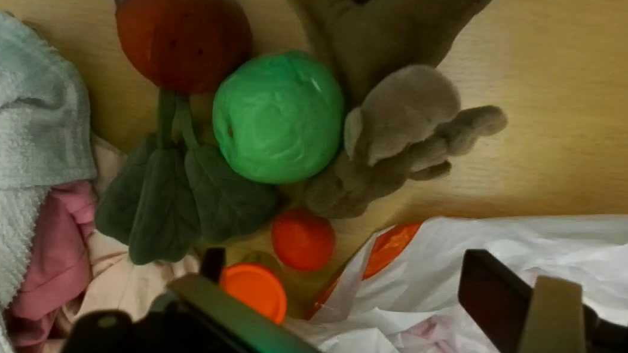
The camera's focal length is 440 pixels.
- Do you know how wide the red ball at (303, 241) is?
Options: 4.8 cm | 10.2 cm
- 4.8 cm
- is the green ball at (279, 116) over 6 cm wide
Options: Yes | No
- Yes
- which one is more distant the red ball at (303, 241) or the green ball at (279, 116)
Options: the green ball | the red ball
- the red ball
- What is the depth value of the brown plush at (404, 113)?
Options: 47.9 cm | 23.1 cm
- 23.1 cm
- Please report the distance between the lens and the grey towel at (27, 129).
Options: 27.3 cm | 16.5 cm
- 27.3 cm
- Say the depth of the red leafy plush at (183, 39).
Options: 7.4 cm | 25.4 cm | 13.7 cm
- 25.4 cm
